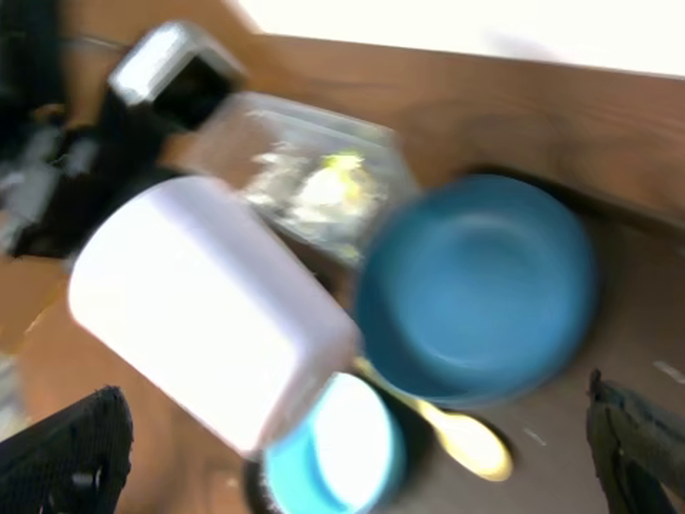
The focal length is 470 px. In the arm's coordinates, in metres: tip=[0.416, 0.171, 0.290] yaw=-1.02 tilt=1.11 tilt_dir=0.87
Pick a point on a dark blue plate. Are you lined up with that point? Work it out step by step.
Dark blue plate: pixel (475, 299)
Spot straight below the gripper: below the picture
Gap right in the picture ≈ -0.050 m
Gap up in the picture ≈ 0.173 m
Picture right, in the arm's axes = (cos(yaw), sin(yaw)) = (cos(-1.02), sin(-1.02)) = (0.523, -0.852)
Picture up, in the arm's axes = (-sin(yaw), cos(yaw)) = (0.852, 0.523)
Move = gap right × picture right + gap up × picture up = -0.050 × (0.523, -0.852) + 0.173 × (0.852, 0.523) = (0.121, 0.133) m
New position = tip + move = (0.416, 0.171) + (0.121, 0.133) = (0.537, 0.304) m
Distance to move = √(0.121² + 0.133²) = 0.180 m
Lined up (within 0.02 m)? 0.180 ≥ 0.02, so no
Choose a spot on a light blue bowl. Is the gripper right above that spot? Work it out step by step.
Light blue bowl: pixel (333, 464)
Spot straight below the gripper: below the picture
Gap right in the picture ≈ -0.197 m
Gap up in the picture ≈ 0.048 m
Picture right, in the arm's axes = (cos(yaw), sin(yaw)) = (cos(-1.02), sin(-1.02)) = (0.523, -0.852)
Picture up, in the arm's axes = (-sin(yaw), cos(yaw)) = (0.852, 0.523)
Move = gap right × picture right + gap up × picture up = -0.197 × (0.523, -0.852) + 0.048 × (0.852, 0.523) = (-0.062, 0.193) m
New position = tip + move = (0.416, 0.171) + (-0.062, 0.193) = (0.354, 0.364) m
Distance to move = √((-0.062)² + 0.193²) = 0.203 m
Lined up (within 0.02 m)? 0.203 ≥ 0.02, so no
